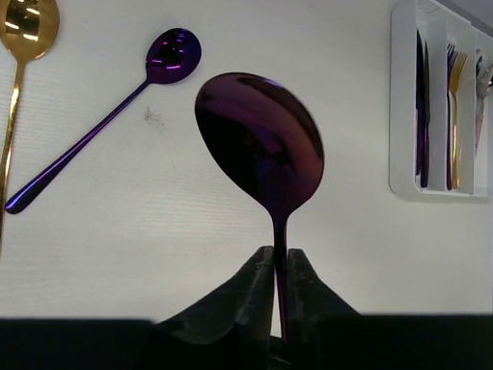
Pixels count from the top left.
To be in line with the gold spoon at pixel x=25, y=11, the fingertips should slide 0.186 metres left.
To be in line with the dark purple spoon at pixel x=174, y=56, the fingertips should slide 0.102 metres left.
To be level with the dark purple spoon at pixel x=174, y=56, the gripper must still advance 0.231 metres.
